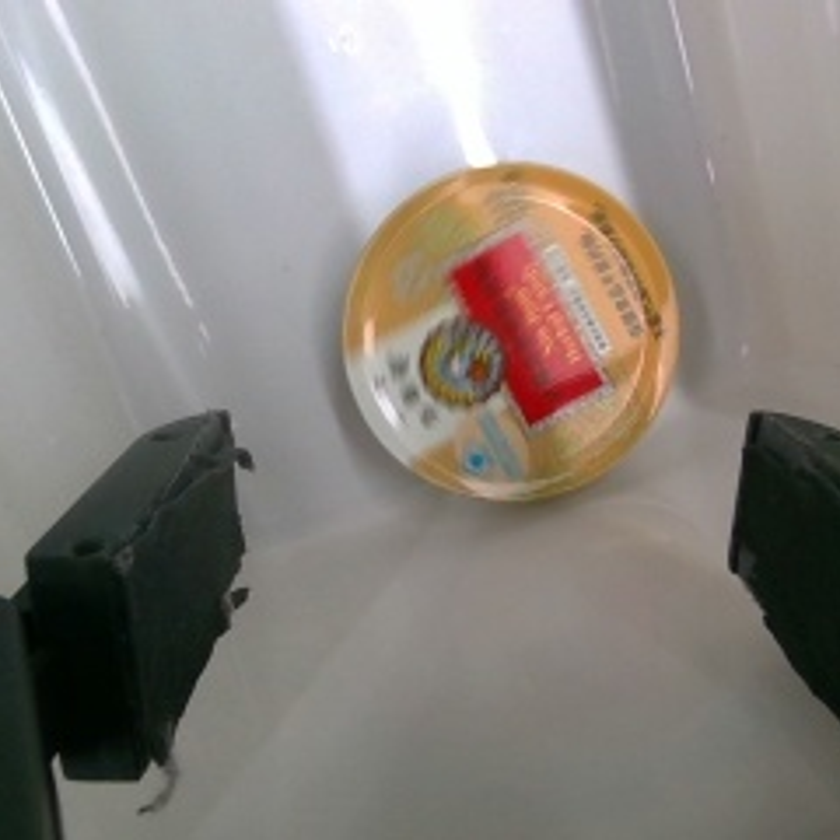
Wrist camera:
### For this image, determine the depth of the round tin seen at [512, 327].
~160 millimeters

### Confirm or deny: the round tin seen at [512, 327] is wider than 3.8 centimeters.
Yes

